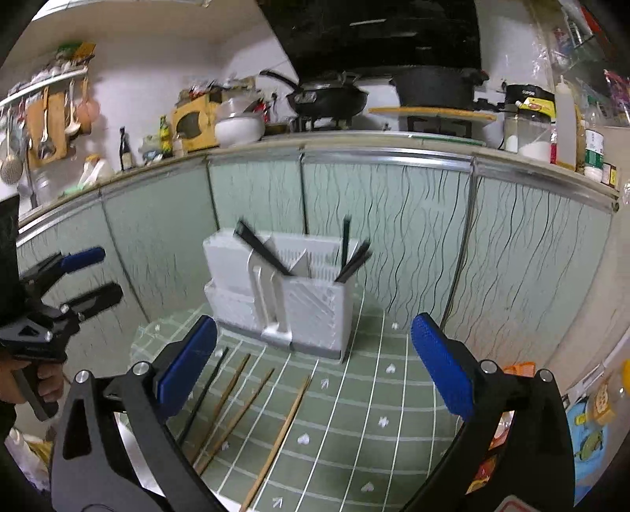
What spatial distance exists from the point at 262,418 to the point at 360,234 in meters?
0.503

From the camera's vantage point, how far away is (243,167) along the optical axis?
30.07 inches

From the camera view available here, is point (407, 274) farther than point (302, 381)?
Yes

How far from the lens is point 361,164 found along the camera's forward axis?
0.559 meters

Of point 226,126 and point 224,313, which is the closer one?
point 224,313

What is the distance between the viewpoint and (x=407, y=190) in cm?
52.5

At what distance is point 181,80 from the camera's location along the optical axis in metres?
1.050

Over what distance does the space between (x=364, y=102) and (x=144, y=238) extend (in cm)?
94.4

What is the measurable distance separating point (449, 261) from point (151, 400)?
2.028 feet

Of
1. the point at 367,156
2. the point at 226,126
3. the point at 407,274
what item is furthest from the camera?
the point at 226,126

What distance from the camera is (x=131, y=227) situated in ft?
2.116

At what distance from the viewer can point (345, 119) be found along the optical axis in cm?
82.7

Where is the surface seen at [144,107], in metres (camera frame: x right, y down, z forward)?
(-0.943, -0.811, 0.931)

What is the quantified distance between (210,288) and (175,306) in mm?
627

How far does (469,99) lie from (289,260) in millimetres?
730

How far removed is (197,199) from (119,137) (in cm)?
69.2

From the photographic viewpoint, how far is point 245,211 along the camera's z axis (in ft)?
2.771

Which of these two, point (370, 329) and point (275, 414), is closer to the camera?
point (275, 414)

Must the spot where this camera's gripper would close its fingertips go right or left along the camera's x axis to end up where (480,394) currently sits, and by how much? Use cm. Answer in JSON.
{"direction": "right", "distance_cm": 5.3}

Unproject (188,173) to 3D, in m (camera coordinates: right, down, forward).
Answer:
(-0.472, -0.297, 0.801)

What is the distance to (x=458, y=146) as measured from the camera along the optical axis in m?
0.418

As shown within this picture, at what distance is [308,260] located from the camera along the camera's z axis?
380 mm

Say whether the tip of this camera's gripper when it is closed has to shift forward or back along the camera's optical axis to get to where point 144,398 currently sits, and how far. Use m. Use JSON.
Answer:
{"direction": "back", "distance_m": 0.078}

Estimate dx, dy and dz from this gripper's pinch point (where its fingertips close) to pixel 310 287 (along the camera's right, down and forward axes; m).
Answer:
(-0.004, 0.009, 0.174)

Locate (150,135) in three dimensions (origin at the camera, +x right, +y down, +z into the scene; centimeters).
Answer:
(-91.6, -65.8, 102.6)

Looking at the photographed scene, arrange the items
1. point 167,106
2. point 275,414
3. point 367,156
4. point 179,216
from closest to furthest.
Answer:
point 275,414 → point 367,156 → point 179,216 → point 167,106

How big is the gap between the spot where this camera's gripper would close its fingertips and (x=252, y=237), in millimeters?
165
